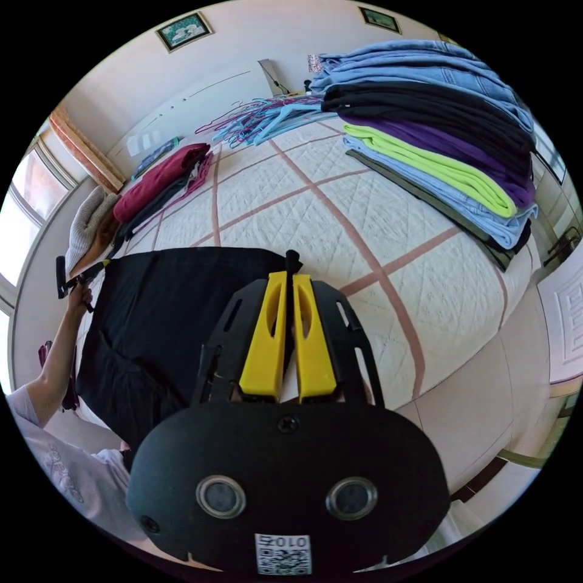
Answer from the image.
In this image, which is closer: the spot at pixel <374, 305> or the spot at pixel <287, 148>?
the spot at pixel <374, 305>
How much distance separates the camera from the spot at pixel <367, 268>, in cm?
18.2 centimetres
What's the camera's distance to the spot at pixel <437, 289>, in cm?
15.2 centimetres
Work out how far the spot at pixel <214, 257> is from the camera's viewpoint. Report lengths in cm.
24.1 centimetres
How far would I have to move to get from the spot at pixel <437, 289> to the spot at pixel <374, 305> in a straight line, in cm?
8.3 centimetres
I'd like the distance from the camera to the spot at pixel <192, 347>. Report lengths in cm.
20.0 centimetres
